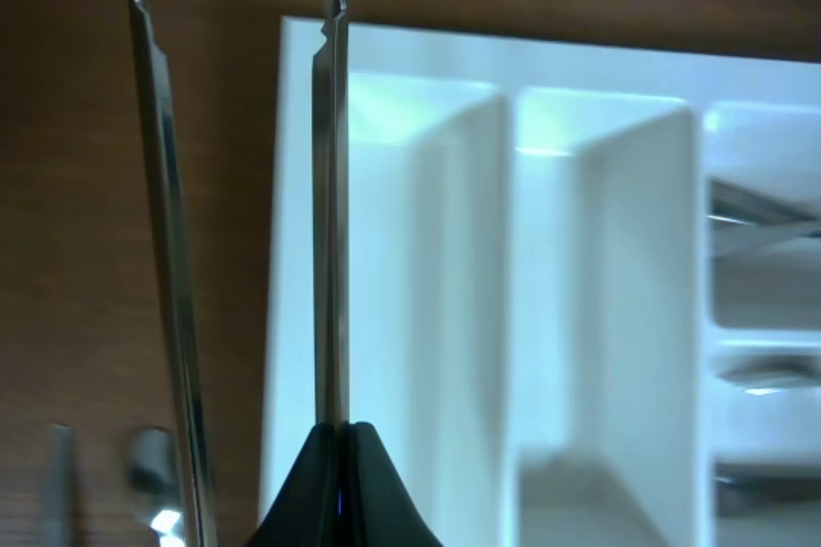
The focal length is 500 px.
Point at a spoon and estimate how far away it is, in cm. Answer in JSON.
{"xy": [152, 470], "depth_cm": 22.5}
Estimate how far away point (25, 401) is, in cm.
22.3
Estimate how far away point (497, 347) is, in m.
0.199
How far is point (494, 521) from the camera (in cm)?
19.2
